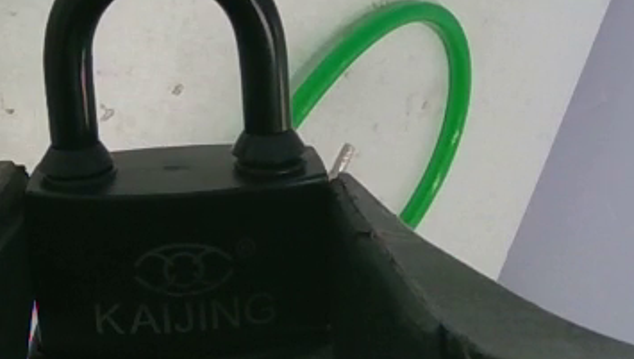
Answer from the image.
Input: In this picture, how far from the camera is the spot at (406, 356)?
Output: Close to 8.5 centimetres.
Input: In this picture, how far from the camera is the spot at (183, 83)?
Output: Close to 32.7 centimetres.
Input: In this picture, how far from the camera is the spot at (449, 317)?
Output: Close to 8.2 centimetres.
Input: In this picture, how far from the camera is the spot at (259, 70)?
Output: Close to 12.8 centimetres.
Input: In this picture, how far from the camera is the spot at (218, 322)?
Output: Close to 13.0 centimetres.
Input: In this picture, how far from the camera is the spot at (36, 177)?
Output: Close to 12.8 centimetres.
